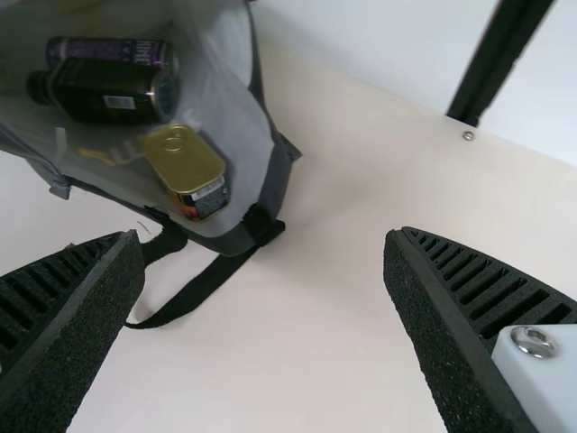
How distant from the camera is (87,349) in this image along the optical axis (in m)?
0.081

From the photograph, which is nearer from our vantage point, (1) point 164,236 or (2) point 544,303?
(2) point 544,303

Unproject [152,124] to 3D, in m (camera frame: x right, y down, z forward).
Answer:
(-0.159, -0.107, 0.411)

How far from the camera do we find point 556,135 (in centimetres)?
38.2

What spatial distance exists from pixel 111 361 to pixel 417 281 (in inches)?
11.92

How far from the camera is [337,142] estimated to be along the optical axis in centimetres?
42.0

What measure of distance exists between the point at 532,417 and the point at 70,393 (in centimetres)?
8.5

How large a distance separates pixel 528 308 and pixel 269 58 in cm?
49.4

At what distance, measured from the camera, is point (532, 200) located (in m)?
0.376

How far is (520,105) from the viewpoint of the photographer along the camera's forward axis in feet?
1.242

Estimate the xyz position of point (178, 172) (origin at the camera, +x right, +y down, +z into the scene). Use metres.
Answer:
(-0.106, -0.041, 0.340)

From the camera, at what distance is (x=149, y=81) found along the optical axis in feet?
1.250

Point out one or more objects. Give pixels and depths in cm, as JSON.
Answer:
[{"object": "slim dark purple metal can", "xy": [104, 51], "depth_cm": 40.5}, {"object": "small white label", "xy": [119, 102], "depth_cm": 39.0}]

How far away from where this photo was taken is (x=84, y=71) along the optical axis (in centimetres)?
39.1

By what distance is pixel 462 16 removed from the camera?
34.7cm

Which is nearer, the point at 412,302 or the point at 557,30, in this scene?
the point at 412,302

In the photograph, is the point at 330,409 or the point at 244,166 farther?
the point at 244,166

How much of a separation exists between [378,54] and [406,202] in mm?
191
